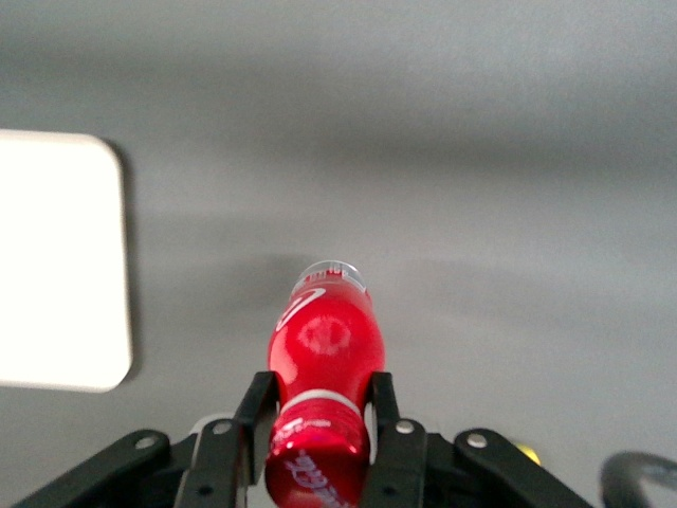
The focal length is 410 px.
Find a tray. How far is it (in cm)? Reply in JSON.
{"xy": [63, 266], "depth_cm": 42.8}
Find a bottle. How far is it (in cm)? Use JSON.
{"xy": [323, 365], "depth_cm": 13.0}
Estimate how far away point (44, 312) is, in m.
0.440
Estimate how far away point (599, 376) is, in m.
0.437
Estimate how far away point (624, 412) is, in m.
0.445
